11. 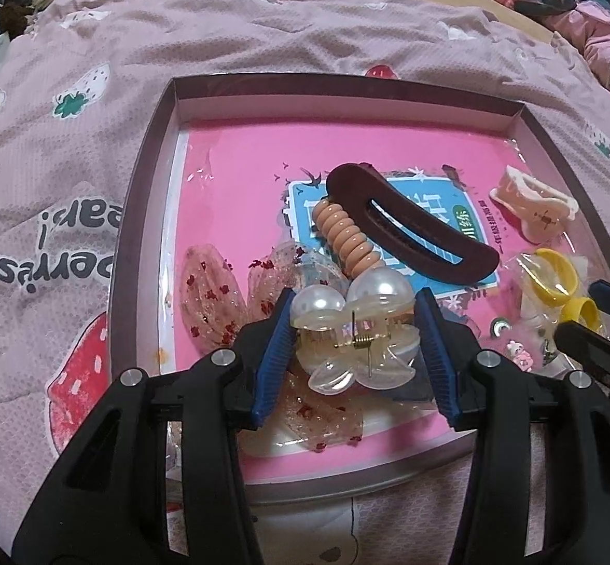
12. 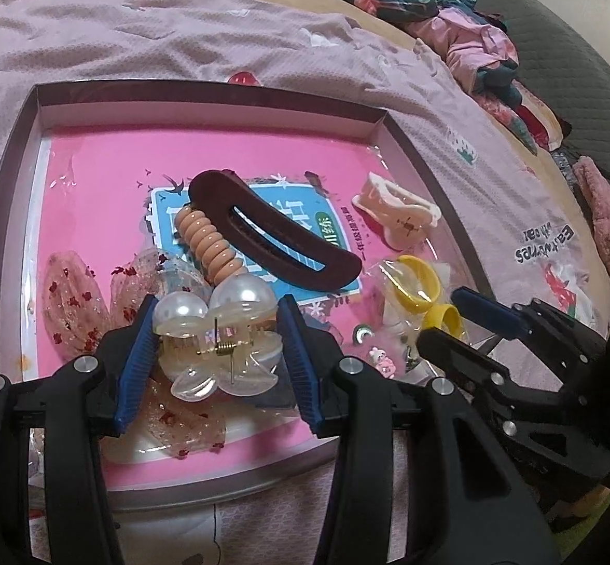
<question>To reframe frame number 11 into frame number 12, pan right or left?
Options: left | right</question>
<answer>right</answer>
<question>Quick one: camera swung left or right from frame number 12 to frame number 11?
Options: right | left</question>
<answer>left</answer>
